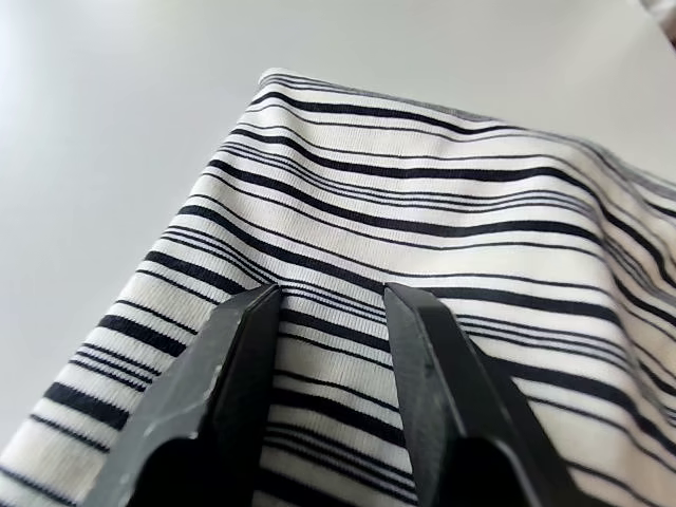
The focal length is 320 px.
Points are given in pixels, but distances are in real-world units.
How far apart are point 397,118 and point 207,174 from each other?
3.05 inches

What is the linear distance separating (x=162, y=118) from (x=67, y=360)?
90 millimetres

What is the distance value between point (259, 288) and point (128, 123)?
3.32 inches

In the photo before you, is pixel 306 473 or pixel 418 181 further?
pixel 418 181

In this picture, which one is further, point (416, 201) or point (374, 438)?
point (416, 201)

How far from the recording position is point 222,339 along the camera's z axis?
0.219 ft

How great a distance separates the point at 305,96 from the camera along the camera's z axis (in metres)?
0.134

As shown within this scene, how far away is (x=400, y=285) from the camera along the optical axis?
0.314 feet

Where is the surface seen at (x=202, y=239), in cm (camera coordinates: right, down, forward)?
(-4.0, -1.0, 9.7)

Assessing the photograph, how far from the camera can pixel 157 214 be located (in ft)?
0.327

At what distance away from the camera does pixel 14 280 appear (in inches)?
3.34

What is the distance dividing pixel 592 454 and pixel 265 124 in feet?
0.463

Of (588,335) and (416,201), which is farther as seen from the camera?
(416,201)

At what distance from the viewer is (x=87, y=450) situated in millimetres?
68

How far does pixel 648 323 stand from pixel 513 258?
0.049 m

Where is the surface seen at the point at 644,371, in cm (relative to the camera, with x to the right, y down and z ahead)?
(9.0, 2.9, 9.2)

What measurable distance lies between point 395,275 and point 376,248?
0.037ft

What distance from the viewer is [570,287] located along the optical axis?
90 mm

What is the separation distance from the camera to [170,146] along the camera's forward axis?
4.51 inches

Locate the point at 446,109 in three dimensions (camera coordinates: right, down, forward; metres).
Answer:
(0.047, -0.070, 0.137)

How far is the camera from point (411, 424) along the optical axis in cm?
6.9
